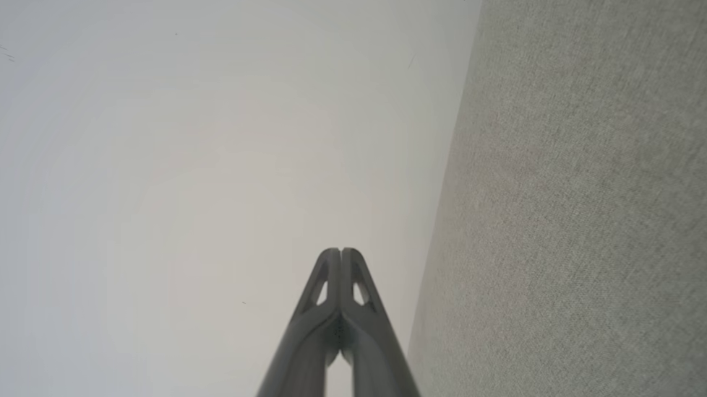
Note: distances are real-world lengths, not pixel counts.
What's the spatial distance between the point at (331, 58) and the point at (545, 350)?
Answer: 43.8 cm
Tell me which of the point at (545, 350) and the point at (202, 79) sits nearer to the lens.
Answer: the point at (545, 350)
What's the z-distance of the point at (596, 92) from the camera?
Answer: 16.9 cm
